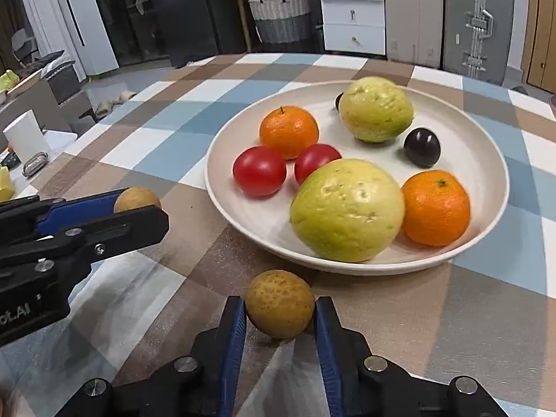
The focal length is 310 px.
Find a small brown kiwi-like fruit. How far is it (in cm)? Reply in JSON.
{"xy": [279, 301], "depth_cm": 11.4}
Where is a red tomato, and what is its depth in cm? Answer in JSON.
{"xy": [259, 168], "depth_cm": 17.6}
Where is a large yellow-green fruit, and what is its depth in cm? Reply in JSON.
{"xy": [348, 209], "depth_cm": 12.0}
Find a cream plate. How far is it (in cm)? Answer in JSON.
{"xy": [472, 155], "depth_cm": 18.3}
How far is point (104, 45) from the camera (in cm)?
251.5
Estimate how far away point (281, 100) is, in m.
0.244
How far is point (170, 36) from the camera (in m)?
2.013
